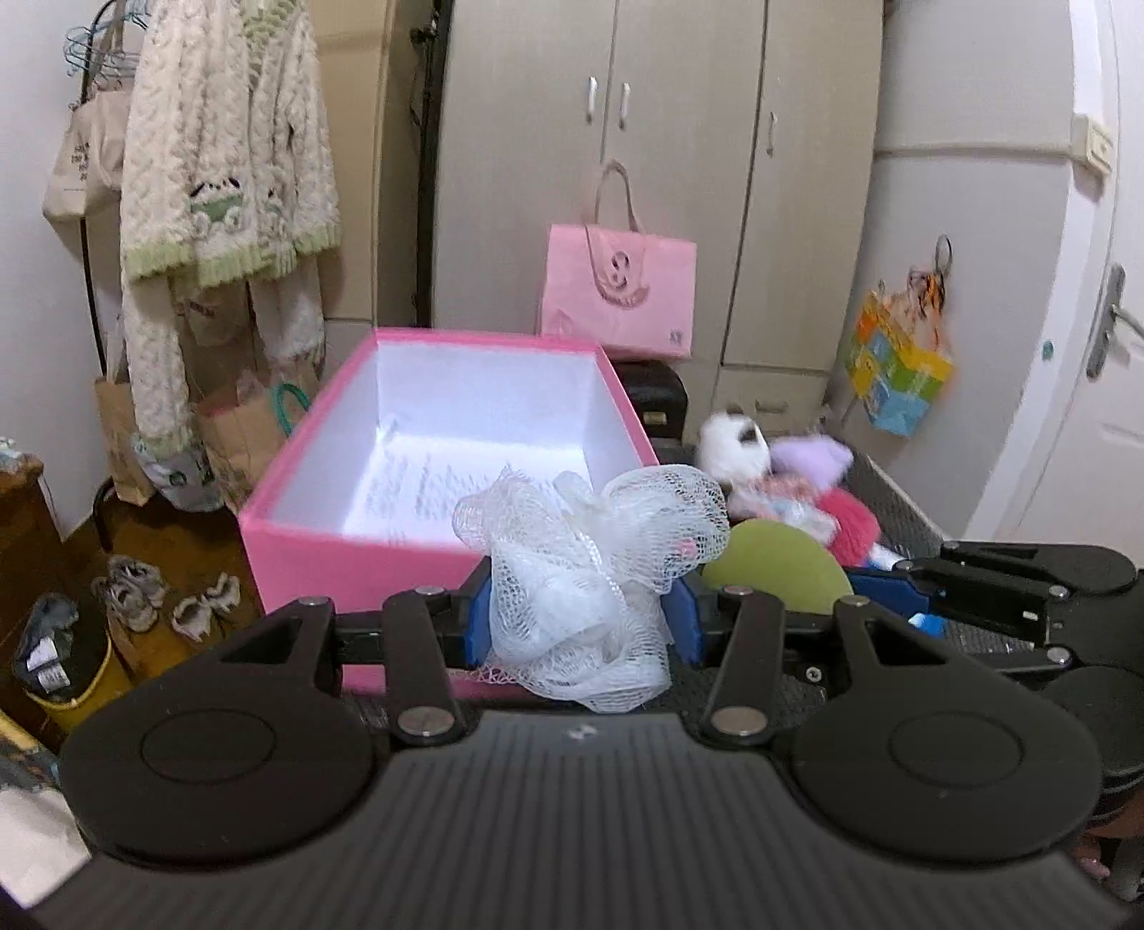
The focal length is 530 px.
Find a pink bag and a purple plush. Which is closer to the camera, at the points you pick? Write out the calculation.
Pink bag: at (617, 288), depth ~ 106.8 cm
Purple plush: at (820, 460), depth ~ 48.4 cm
Compare the depths: 48.4 < 106.8
Closer to the camera: purple plush
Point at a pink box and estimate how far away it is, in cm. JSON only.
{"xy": [422, 418], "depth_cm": 48.4}
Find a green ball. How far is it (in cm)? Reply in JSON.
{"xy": [796, 569], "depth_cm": 16.1}
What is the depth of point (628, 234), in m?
1.068
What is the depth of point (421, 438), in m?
0.492
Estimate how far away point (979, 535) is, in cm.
80.7
